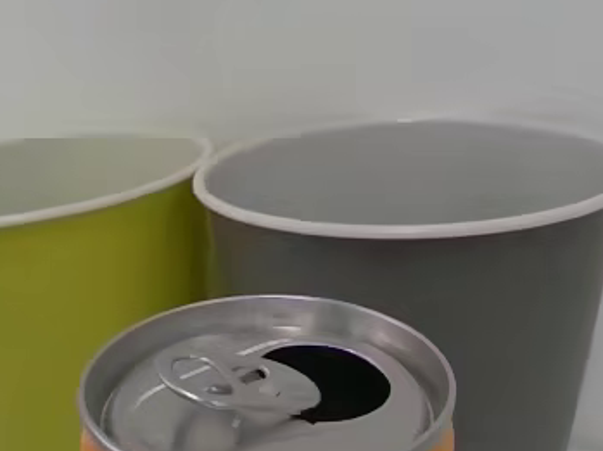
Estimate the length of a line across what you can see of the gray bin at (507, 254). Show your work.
True span ≈ 17.7 cm
Edges: (214, 269), (586, 358)
Apparent span = √((586 − 214)² + (358 − 269)²) = 382 px
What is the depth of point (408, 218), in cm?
43.0
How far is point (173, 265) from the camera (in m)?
0.358
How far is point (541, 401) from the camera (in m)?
0.297
